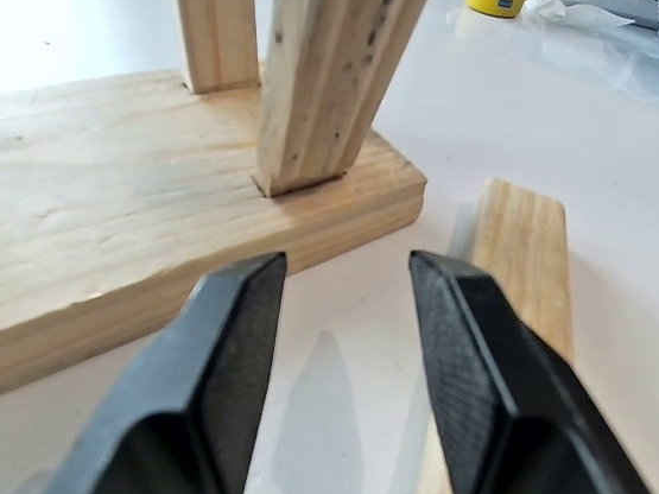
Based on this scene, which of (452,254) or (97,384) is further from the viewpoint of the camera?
(452,254)

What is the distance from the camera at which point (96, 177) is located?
5.39 inches

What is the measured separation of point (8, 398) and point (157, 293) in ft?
0.163

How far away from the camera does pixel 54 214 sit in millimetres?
123

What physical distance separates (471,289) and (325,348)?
0.068 m

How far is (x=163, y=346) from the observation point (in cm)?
6.0

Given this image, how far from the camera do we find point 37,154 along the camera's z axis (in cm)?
14.2

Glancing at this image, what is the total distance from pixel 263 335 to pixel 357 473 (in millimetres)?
54

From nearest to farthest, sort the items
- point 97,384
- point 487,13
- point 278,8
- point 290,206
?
point 278,8
point 97,384
point 290,206
point 487,13

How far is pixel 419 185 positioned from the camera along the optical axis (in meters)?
0.156

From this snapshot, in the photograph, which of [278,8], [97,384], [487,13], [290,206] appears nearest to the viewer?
[278,8]

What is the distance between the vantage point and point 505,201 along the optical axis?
0.509 ft

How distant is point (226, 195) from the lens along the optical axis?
0.449 feet

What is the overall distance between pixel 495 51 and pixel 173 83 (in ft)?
0.983

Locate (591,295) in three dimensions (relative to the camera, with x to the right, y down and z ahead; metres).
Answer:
(0.114, 0.021, 0.154)

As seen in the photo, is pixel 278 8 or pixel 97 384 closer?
pixel 278 8

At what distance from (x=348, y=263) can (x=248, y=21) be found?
13.1 cm

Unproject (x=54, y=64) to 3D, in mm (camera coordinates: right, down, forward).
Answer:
(-177, -117, 237)

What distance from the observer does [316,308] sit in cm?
13.6

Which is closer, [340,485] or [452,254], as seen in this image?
[340,485]

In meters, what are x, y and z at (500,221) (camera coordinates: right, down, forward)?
(0.070, -0.010, 0.146)

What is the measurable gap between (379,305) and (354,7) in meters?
0.096

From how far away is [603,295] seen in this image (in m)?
0.154
